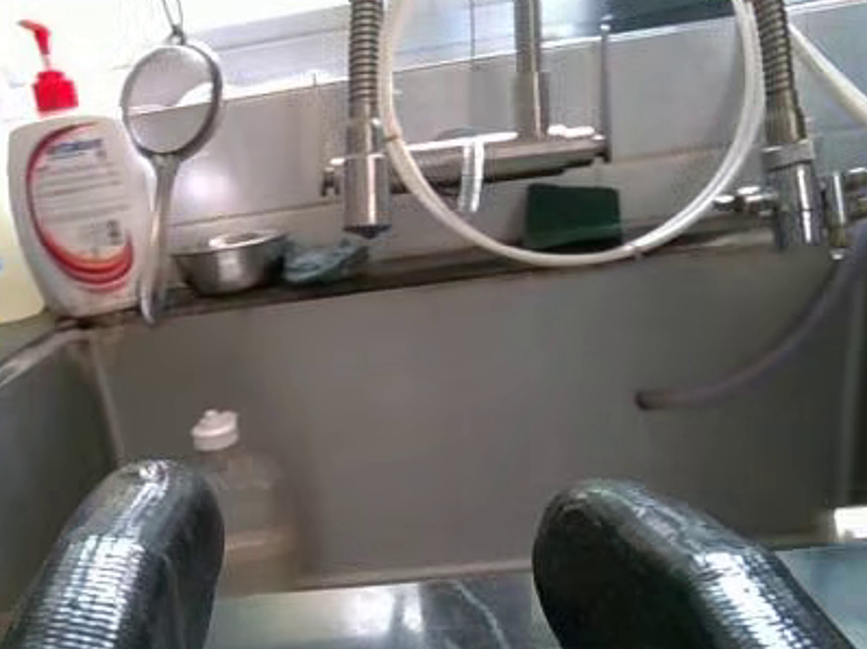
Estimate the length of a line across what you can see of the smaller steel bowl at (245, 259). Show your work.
Actual span ≈ 7.0 cm
Endpoints: (184, 272), (284, 252)
Apparent span = √((284 - 184)² + (272 - 252)²) = 102 px
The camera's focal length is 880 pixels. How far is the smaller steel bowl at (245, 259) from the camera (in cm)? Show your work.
Depth = focal length × actual span / apparent span = 880 × 7.0 / 102 = 60.4 cm
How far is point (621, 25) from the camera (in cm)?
60.9
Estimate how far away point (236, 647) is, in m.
0.180
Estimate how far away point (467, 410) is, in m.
0.606
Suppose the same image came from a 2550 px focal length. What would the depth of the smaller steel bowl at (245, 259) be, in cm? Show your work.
Depth = focal length × actual span / apparent span = 2550 × 7.0 / 102 = 175.0 cm
